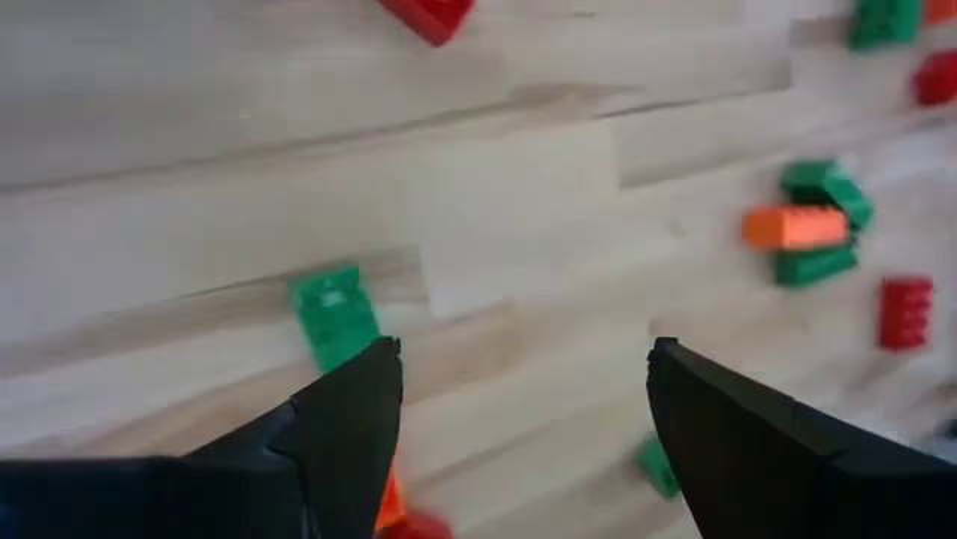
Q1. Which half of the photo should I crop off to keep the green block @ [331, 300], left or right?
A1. Right.

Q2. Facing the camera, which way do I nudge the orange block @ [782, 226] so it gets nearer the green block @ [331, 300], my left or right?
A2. Right.

